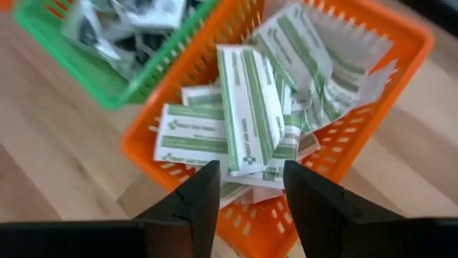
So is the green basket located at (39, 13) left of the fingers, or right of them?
Left.
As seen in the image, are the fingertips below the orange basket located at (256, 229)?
No.
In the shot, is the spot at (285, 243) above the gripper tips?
No.
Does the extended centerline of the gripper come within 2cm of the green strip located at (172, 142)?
No.
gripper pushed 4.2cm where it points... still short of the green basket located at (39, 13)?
Yes.
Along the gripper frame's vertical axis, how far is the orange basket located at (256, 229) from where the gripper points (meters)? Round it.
Down by 0.05m.
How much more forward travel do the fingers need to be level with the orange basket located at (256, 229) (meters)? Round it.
0.01m.
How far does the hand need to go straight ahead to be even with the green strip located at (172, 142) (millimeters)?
28mm.
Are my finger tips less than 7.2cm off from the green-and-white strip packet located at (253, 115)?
Yes.
